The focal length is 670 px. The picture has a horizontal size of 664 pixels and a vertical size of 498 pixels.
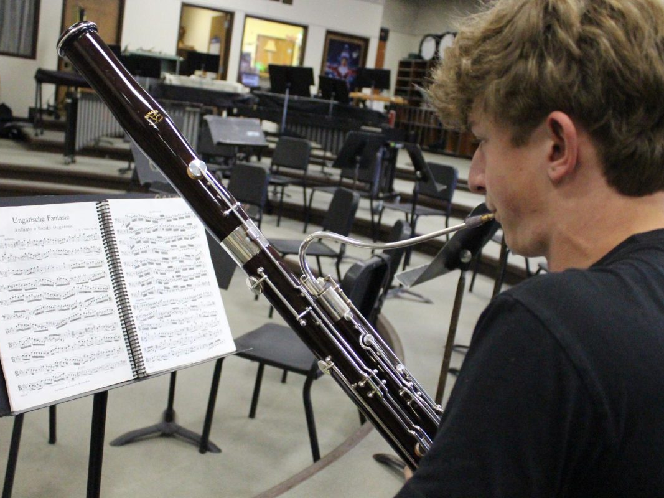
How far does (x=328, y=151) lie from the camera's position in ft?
30.1

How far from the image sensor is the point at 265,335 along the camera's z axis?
282 cm

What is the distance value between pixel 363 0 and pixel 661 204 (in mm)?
12926

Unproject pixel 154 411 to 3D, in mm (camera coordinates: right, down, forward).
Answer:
(-791, 726, 2985)

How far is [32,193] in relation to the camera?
627cm

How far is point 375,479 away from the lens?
7.18ft

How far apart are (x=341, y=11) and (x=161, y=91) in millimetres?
5376

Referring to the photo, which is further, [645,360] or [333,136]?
[333,136]

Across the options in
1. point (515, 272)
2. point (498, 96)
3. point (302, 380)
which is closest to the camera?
point (498, 96)

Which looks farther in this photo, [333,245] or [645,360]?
[333,245]

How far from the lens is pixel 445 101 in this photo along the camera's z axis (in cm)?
94

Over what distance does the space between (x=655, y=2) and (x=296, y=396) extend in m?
2.83

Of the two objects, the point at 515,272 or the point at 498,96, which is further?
the point at 515,272

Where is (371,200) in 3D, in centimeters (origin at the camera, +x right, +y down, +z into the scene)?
(37, -45, 629)

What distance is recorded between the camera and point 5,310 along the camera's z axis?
4.88 feet

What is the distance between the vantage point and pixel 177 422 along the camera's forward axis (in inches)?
115

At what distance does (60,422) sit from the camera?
2.79 m

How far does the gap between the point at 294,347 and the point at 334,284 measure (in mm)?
1425

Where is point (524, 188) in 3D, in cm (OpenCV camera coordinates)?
(24, -7, 82)

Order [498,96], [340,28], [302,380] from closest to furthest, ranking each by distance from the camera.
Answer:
[498,96]
[302,380]
[340,28]

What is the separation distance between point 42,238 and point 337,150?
746 centimetres

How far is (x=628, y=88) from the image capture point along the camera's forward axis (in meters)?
0.73

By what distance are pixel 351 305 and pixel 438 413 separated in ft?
0.88
